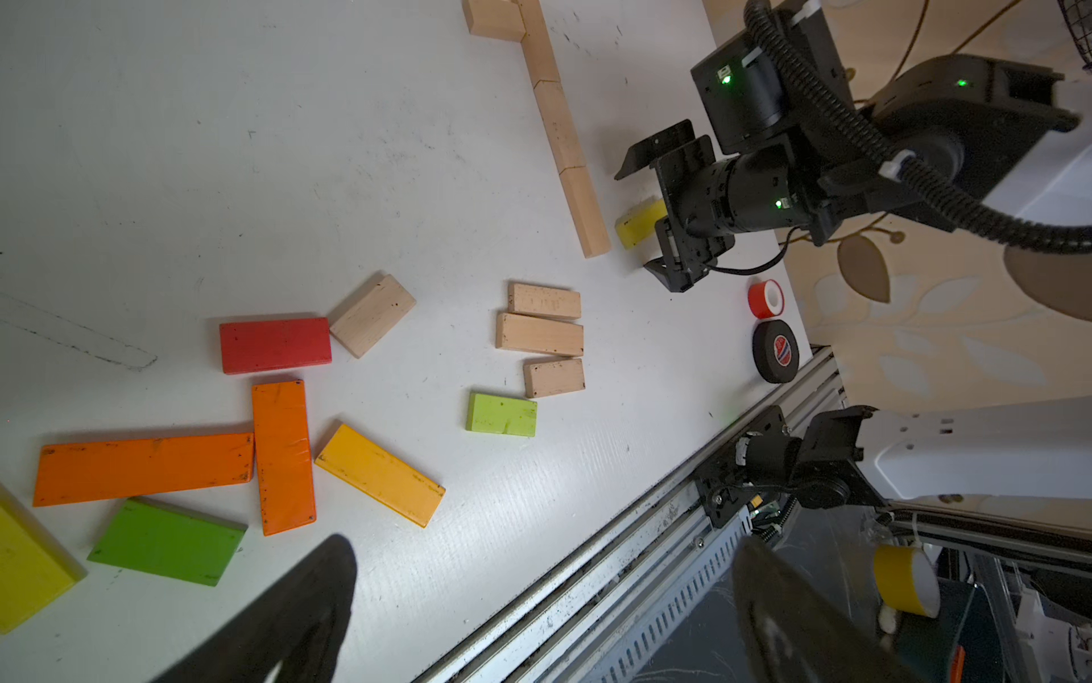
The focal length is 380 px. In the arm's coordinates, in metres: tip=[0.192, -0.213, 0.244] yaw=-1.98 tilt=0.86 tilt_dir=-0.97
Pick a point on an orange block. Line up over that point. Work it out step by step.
Orange block: at (282, 444)
Spot straight below the gripper: (387, 478)
Gap right in the picture ≈ -0.065 m
Gap up in the picture ≈ 0.023 m
Picture right, in the arm's axes = (cos(yaw), sin(yaw)) = (cos(-1.98), sin(-1.98)) = (-0.398, -0.917)
Picture up, in the arm's axes = (-sin(yaw), cos(yaw)) = (0.917, -0.398)
Move = gap right × picture right + gap up × picture up = -0.065 × (-0.398, -0.917) + 0.023 × (0.917, -0.398) = (0.047, 0.050) m
New position = tip + move = (0.192, -0.213) + (0.047, 0.050) = (0.239, -0.163) m
Length of the move = √(0.047² + 0.050²) = 0.069 m
Lined up before the move (within 0.02 m)? 0.069 ≥ 0.02, so no
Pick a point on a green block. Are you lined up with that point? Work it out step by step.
Green block: at (161, 539)
Spot straight below the gripper: (387, 478)
Gap right in the picture ≈ -0.115 m
Gap up in the picture ≈ -0.024 m
Picture right, in the arm's axes = (cos(yaw), sin(yaw)) = (cos(-1.98), sin(-1.98)) = (-0.398, -0.917)
Picture up, in the arm's axes = (-sin(yaw), cos(yaw)) = (0.917, -0.398)
Move = gap right × picture right + gap up × picture up = -0.115 × (-0.398, -0.917) + (-0.024) × (0.917, -0.398) = (0.024, 0.115) m
New position = tip + move = (0.192, -0.213) + (0.024, 0.115) = (0.216, -0.098) m
Length of the move = √(0.024² + 0.115²) = 0.117 m
Lined up (within 0.02 m)? 0.117 ≥ 0.02, so no
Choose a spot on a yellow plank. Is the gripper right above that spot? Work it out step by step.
Yellow plank: at (350, 456)
Spot straight below the gripper: (387, 478)
Gap right in the picture ≈ -0.025 m
Gap up in the picture ≈ 0.015 m
Picture right, in the arm's axes = (cos(yaw), sin(yaw)) = (cos(-1.98), sin(-1.98)) = (-0.398, -0.917)
Picture up, in the arm's axes = (-sin(yaw), cos(yaw)) = (0.917, -0.398)
Move = gap right × picture right + gap up × picture up = -0.025 × (-0.398, -0.917) + 0.015 × (0.917, -0.398) = (0.024, 0.017) m
New position = tip + move = (0.192, -0.213) + (0.024, 0.017) = (0.216, -0.196) m
Length of the move = √(0.024² + 0.017²) = 0.029 m
Lined up (within 0.02 m)? 0.029 ≥ 0.02, so no
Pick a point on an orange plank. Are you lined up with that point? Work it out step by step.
Orange plank: at (104, 470)
Spot straight below the gripper: (387, 478)
Gap right in the picture ≈ -0.144 m
Gap up in the picture ≈ 0.012 m
Picture right, in the arm's axes = (cos(yaw), sin(yaw)) = (cos(-1.98), sin(-1.98)) = (-0.398, -0.917)
Picture up, in the arm's axes = (-sin(yaw), cos(yaw)) = (0.917, -0.398)
Move = gap right × picture right + gap up × picture up = -0.144 × (-0.398, -0.917) + 0.012 × (0.917, -0.398) = (0.068, 0.127) m
New position = tip + move = (0.192, -0.213) + (0.068, 0.127) = (0.260, -0.086) m
Length of the move = √(0.068² + 0.127²) = 0.144 m
Lined up (within 0.02 m)? 0.144 ≥ 0.02, so no
